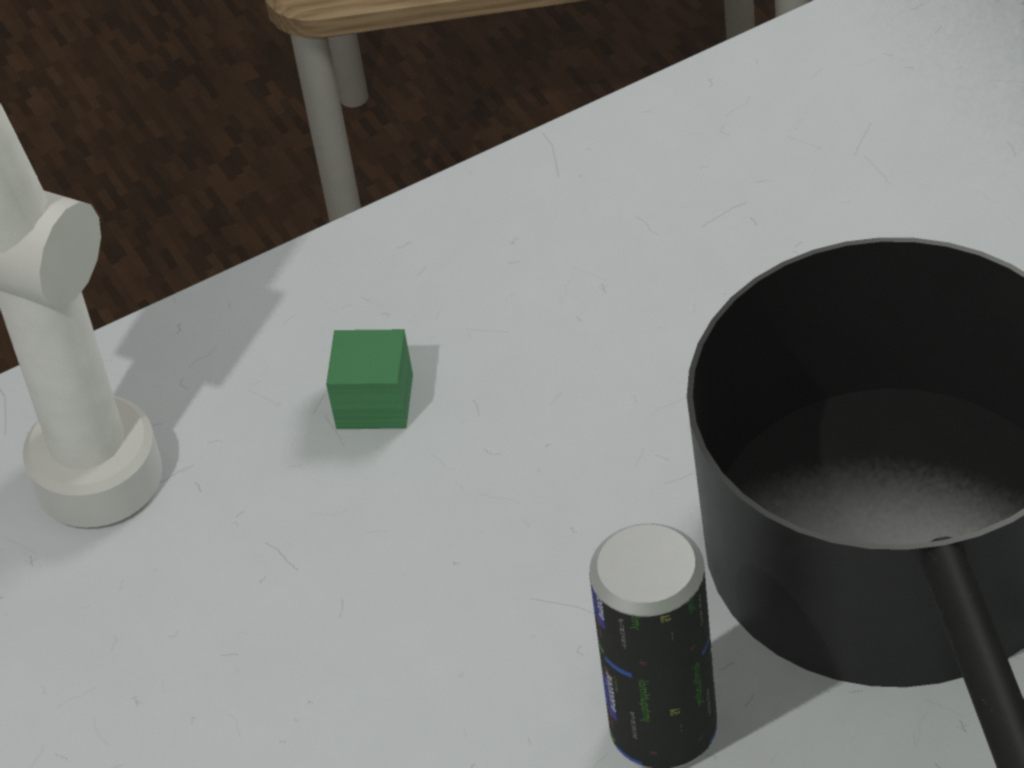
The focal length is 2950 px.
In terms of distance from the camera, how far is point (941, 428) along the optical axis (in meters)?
1.554

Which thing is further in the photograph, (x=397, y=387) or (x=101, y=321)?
(x=101, y=321)

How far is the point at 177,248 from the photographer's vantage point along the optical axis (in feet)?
9.053

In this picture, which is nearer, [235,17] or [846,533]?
[846,533]

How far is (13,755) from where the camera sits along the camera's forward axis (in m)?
1.481

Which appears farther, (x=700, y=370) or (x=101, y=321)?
(x=101, y=321)

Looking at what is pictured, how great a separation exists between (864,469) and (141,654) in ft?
1.269

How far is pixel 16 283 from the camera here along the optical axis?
1.432m

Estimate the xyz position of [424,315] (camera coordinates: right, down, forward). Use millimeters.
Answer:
(-49, -38, 1650)

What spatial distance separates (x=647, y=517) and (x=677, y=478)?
3.0 cm

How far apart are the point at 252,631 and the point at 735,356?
28.5cm

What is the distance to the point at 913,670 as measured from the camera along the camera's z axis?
1443 millimetres

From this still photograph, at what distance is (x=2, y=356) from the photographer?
2691 mm

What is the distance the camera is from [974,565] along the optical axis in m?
1.384

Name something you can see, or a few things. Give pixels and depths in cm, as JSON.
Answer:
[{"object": "cube", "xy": [370, 379], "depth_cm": 157.0}]

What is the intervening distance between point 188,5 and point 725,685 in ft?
5.468

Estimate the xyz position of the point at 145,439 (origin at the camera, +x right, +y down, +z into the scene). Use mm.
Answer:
(-194, 29, 1565)

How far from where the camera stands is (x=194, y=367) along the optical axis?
164.1 centimetres
